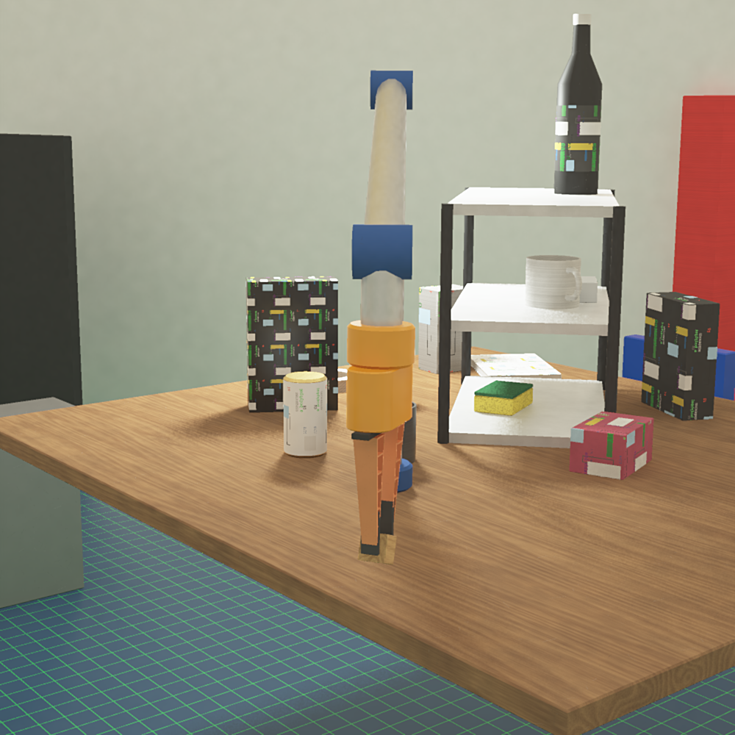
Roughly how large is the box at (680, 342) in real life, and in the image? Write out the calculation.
Physical span ≈ 21.4 cm
Edges: (676, 417), (683, 294)
Span in the image = sqrt((683 - 676)^2 + (417 - 294)^2) = 123 px
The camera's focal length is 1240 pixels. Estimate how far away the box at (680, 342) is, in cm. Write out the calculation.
Distance from the camera = focal length * physical span / span in the image = 1240 * 21.4 / 123 = 215.7 cm
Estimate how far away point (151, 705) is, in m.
2.80
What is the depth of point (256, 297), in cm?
213.3
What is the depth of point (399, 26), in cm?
510.8
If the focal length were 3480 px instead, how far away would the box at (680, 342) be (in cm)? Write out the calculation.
Distance from the camera = focal length * physical span / span in the image = 3480 * 21.4 / 123 = 605.5 cm
